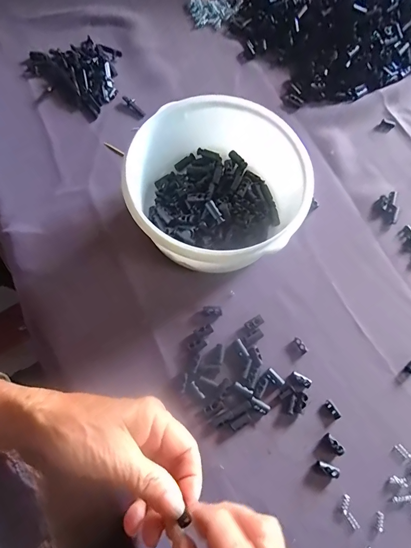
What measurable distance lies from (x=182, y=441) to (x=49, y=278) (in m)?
0.21

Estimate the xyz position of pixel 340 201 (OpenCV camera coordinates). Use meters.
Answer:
(0.149, -0.080, 0.362)

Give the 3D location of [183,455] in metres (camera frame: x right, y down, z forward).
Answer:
(-0.016, 0.132, 0.239)

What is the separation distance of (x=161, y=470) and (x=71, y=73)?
16.74 inches

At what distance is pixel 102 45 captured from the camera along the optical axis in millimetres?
405

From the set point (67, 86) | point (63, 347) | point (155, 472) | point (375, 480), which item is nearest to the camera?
point (155, 472)

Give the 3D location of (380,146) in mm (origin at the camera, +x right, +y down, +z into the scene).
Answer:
(208, -152, 391)

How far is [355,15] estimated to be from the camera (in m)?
0.39

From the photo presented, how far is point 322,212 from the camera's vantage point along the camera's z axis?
1.165 ft

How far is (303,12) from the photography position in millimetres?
403

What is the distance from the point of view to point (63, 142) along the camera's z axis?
1.214 ft

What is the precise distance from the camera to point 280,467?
0.918ft

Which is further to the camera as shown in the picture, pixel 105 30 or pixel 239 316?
pixel 105 30

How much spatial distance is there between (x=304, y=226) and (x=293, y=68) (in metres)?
0.21

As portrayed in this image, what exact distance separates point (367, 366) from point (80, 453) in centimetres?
25.7

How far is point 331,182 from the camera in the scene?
0.37 metres

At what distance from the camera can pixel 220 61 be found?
16.16 inches

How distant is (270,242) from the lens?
0.872 ft

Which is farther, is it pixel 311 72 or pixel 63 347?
pixel 311 72

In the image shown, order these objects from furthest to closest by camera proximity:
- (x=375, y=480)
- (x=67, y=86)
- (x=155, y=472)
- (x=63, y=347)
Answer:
1. (x=67, y=86)
2. (x=63, y=347)
3. (x=375, y=480)
4. (x=155, y=472)

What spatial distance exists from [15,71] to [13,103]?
1.73 inches

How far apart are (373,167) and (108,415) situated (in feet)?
1.24
